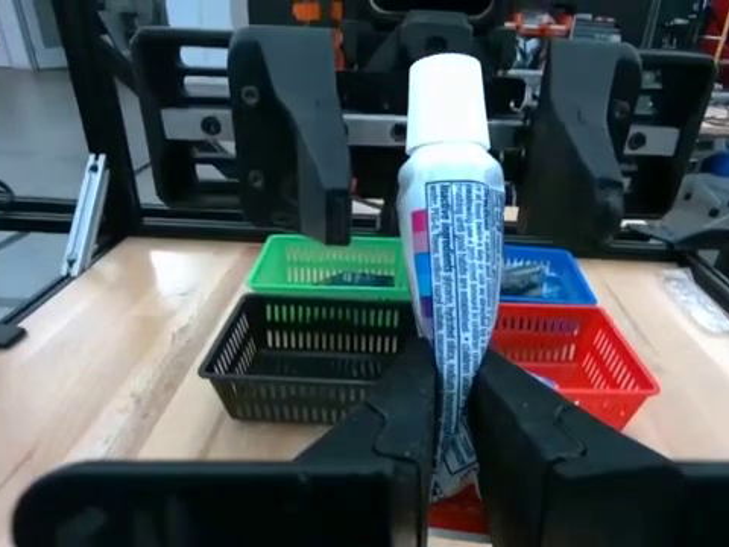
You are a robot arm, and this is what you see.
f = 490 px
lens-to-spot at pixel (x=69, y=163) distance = 3085 mm
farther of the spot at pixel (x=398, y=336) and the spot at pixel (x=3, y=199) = the spot at pixel (x=3, y=199)
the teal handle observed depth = teal handle not visible
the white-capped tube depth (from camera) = 94 mm
